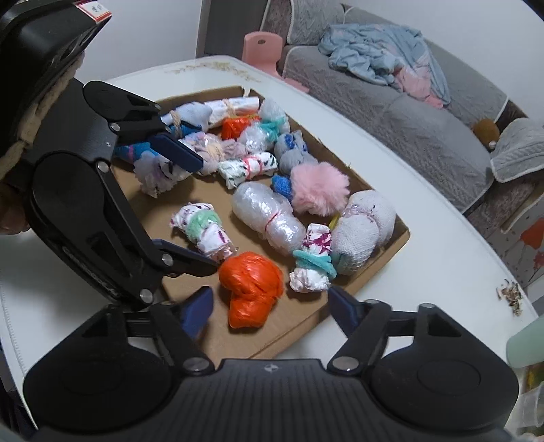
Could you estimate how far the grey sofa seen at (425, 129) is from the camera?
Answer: 81.7 cm.
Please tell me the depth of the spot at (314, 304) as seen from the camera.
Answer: 20.5 cm.
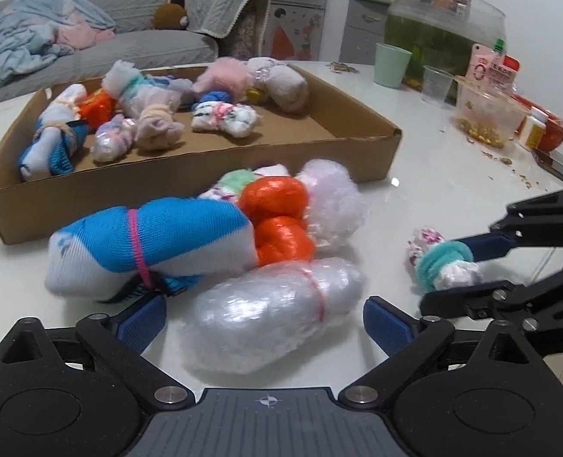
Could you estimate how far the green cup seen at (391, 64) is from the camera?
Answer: 54.1 cm.
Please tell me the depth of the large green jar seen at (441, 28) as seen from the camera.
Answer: 49.3 cm.
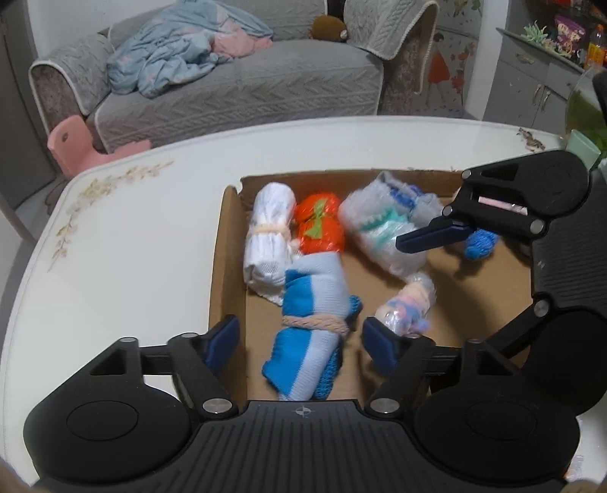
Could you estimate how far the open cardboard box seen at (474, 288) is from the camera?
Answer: 21.4 cm.
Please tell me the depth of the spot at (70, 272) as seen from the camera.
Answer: 23.6 cm.
